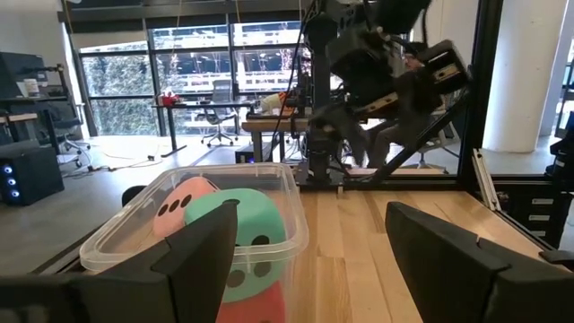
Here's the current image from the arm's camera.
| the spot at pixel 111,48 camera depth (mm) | 4329 |
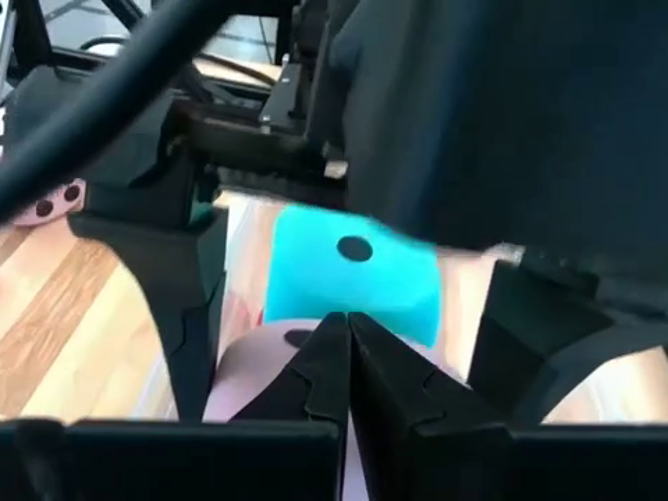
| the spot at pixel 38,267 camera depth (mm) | 367 |
